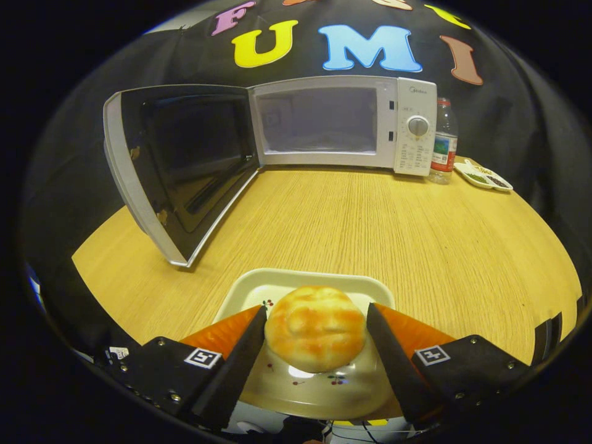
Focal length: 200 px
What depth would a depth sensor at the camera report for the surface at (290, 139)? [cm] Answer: ~41.0 cm
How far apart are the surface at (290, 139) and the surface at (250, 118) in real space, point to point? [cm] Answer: ~10.4 cm
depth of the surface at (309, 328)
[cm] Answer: ~10.7 cm
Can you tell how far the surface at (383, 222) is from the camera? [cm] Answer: ~26.4 cm
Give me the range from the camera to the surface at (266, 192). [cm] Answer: ~39.3 cm
